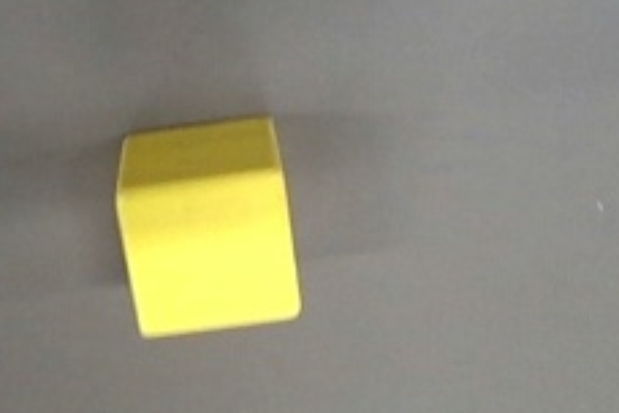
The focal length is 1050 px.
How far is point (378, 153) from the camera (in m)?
0.354
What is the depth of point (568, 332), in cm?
37.4
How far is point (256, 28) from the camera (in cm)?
34.1
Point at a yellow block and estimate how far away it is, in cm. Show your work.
Pixel: (207, 224)
Opposite edges: (191, 127), (220, 328)
Size in the image = √((220 - 191)² + (328 - 127)²) = 203 px
Real size ≈ 6.4 cm
Distance from the camera = focal length × real size / size in the image = 1050 × 6.4 / 203 = 33.1 cm
